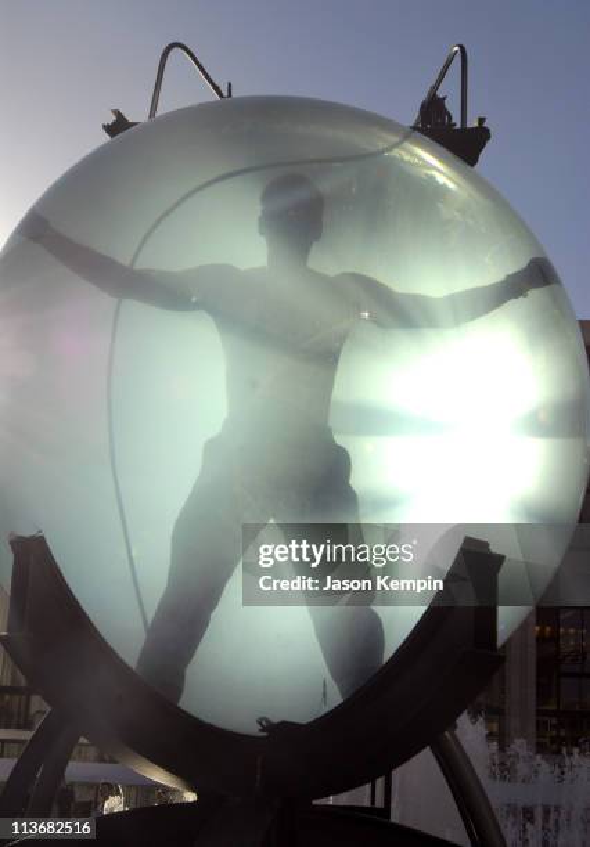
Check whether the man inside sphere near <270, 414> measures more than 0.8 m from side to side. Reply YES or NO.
YES.

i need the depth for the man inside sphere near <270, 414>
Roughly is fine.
Around 4.2 m.

